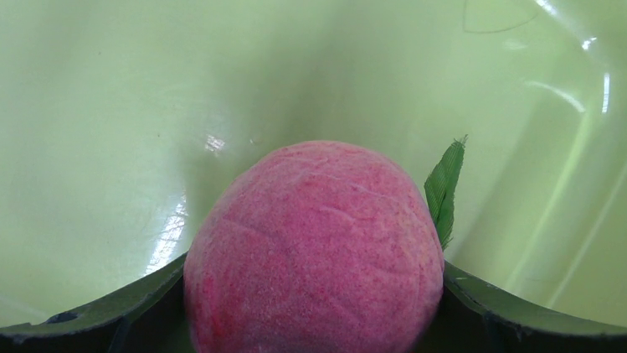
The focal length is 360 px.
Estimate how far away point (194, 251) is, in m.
0.096
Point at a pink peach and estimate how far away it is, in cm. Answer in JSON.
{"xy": [315, 261], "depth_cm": 8.2}
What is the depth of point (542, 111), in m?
0.169
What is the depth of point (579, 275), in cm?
16.8
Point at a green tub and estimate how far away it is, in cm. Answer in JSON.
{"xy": [121, 101], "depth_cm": 14.2}
